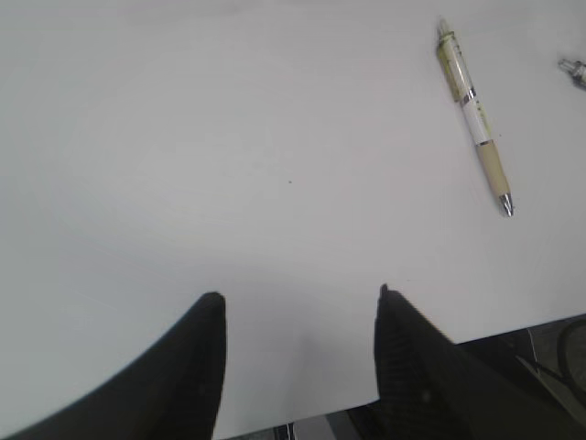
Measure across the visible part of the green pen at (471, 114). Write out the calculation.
True span: about 14.8 cm
Edges: (438, 25), (510, 217)
Span in the image = sqrt((510 - 438)^2 + (217 - 25)^2) = 205 px
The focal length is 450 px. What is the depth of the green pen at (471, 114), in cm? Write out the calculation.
Distance = focal length * true span / span in the image = 450 * 14.8 / 205 = 32.5 cm
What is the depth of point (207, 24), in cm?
31.9
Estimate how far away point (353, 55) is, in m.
0.326
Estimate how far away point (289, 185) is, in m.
0.313
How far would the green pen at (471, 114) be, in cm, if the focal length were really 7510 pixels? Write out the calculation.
Distance = focal length * true span / span in the image = 7510 * 14.8 / 205 = 542.2 cm
